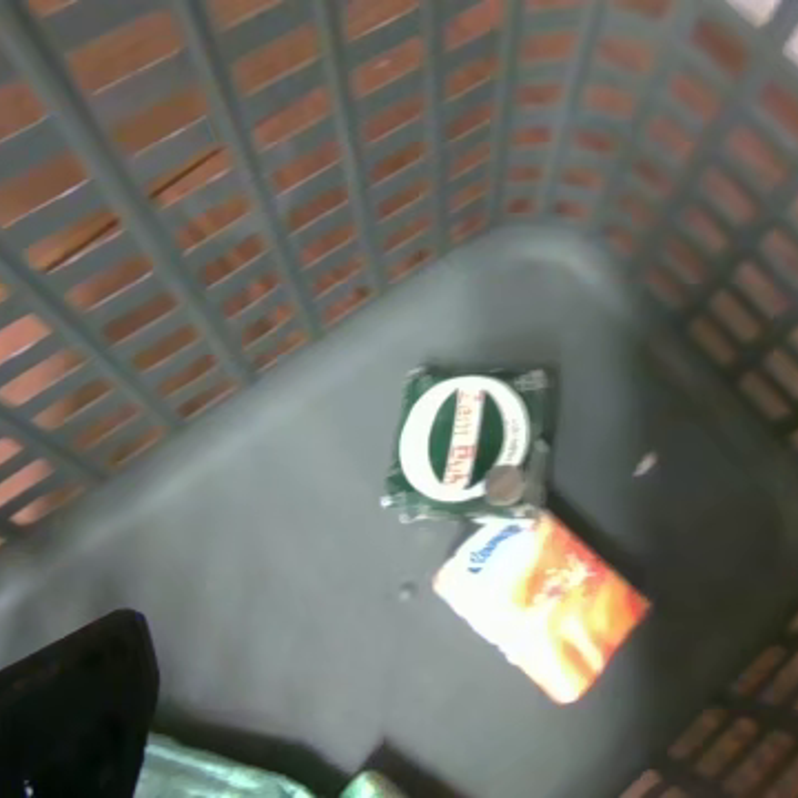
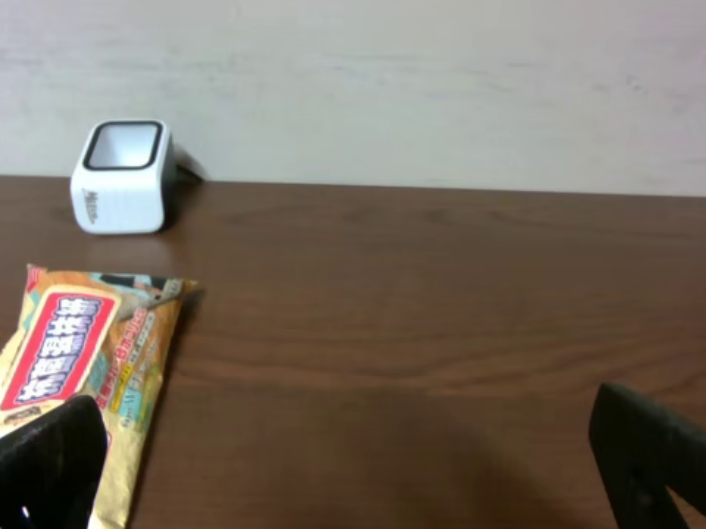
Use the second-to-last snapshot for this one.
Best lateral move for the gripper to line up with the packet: right.
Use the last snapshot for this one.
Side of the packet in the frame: left.
